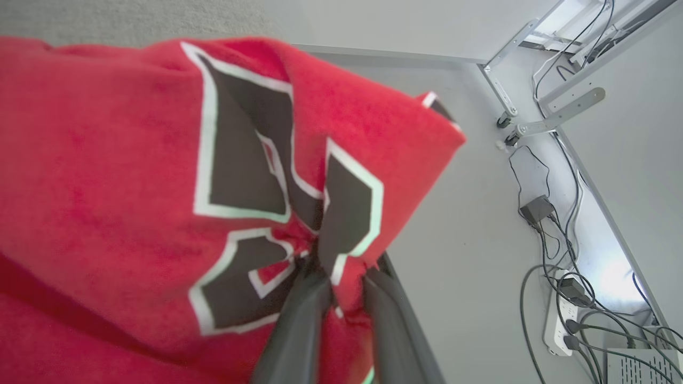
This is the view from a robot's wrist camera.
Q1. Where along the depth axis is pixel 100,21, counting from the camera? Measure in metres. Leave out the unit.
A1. 0.160

